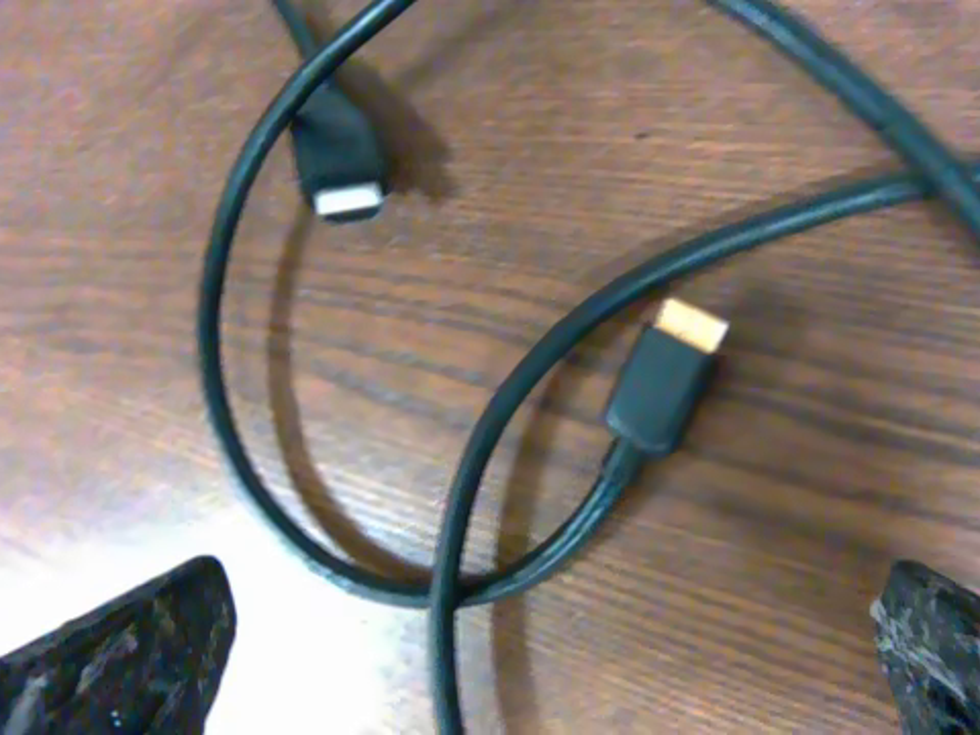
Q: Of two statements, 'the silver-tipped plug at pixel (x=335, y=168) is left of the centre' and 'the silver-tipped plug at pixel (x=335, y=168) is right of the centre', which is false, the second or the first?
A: the second
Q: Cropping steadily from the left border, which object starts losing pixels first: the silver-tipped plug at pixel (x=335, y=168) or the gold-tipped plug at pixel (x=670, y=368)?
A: the silver-tipped plug
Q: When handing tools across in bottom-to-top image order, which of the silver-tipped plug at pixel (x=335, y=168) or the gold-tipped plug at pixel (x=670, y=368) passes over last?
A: the silver-tipped plug
